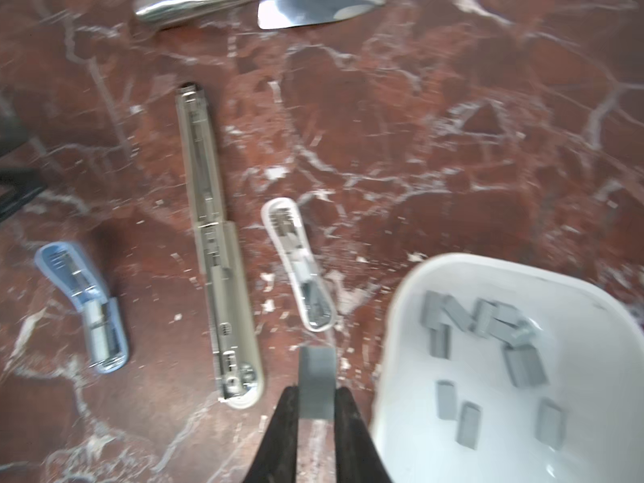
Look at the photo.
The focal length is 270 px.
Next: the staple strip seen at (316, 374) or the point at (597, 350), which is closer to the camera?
The staple strip seen at (316, 374)
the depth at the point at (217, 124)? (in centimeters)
Around 28.9cm
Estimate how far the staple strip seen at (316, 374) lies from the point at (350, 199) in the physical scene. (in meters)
Around 0.196m
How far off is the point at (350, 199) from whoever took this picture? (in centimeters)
Around 27.0cm
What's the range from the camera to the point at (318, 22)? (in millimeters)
Around 316mm
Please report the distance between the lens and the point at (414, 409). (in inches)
Around 8.7in
